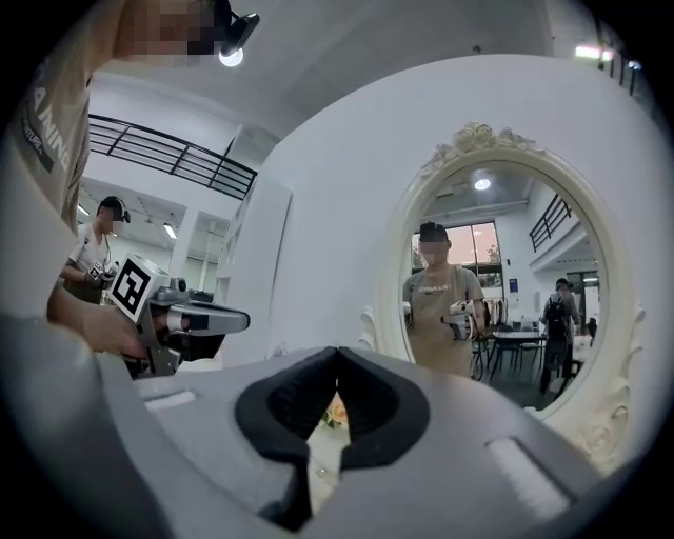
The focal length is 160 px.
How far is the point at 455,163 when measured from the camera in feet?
1.011

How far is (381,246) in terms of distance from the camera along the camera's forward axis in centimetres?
45.4

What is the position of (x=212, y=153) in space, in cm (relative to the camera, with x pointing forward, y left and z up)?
(252.6, 276.9, 250.5)

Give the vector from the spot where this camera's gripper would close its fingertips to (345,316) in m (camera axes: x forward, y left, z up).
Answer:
(0.379, -0.032, -0.102)

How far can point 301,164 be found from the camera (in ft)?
3.701

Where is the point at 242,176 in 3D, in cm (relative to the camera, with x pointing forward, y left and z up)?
(293.1, 208.9, 198.6)

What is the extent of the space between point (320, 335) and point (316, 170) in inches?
36.14

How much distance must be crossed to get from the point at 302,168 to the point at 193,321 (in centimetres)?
123.0

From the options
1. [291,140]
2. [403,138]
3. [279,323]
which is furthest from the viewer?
[291,140]

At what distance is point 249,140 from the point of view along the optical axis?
3483mm

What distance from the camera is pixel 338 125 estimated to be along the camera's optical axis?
2.898ft

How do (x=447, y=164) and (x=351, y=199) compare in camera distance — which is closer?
(x=447, y=164)

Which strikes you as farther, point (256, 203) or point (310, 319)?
point (256, 203)

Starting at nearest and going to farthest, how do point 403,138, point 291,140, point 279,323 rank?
point 403,138
point 279,323
point 291,140

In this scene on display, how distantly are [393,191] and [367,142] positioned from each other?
0.364 m

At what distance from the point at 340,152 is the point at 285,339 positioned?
1.003 metres

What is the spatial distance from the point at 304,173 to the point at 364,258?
2.893 ft

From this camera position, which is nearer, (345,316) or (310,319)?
(345,316)

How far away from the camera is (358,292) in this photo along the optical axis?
47.4 cm

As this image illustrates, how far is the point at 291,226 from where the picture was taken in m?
0.945

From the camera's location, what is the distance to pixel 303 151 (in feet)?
3.953

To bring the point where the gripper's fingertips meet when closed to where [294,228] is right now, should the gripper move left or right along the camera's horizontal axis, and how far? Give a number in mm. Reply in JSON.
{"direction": "left", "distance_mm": 249}

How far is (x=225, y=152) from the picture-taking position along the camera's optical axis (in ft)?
9.406

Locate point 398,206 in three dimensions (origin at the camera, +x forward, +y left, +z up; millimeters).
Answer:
(399, -162, 161)

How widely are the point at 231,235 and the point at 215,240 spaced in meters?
3.080

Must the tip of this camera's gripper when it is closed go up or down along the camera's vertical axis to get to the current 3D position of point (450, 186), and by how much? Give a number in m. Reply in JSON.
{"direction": "up", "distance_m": 0.262}

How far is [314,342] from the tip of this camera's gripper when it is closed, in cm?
51.4
